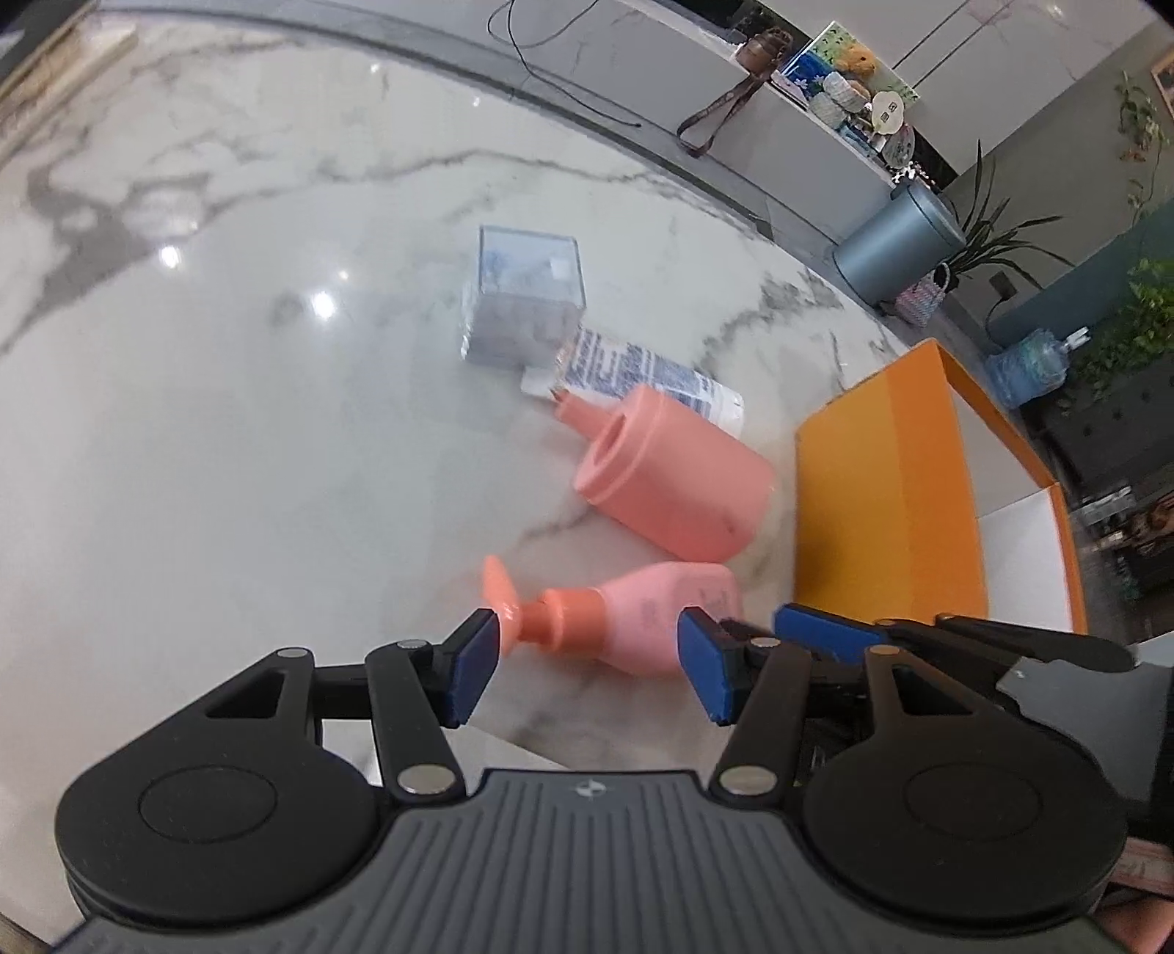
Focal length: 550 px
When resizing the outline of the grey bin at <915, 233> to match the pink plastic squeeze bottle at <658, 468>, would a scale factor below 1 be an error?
No.

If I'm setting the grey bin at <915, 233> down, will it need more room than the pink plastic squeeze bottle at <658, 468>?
Yes.

